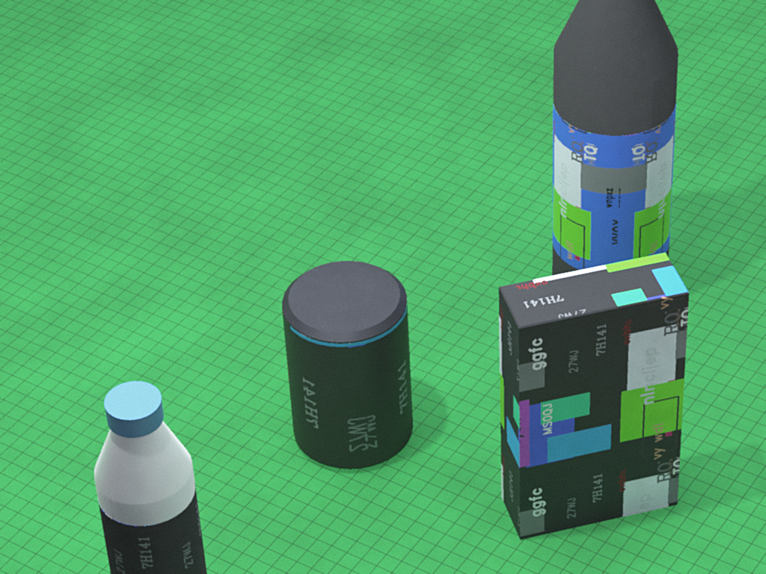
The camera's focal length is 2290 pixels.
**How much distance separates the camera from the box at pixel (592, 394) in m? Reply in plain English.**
From where the picture was taken, the box at pixel (592, 394) is about 1.28 metres away.

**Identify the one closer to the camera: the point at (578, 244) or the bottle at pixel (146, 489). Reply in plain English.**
For the point at (578, 244) versus the bottle at pixel (146, 489), closer to the camera is the bottle at pixel (146, 489).

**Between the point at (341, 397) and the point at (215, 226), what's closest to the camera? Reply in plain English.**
When the point at (341, 397) and the point at (215, 226) are compared by distance to the camera, the closer is the point at (341, 397).

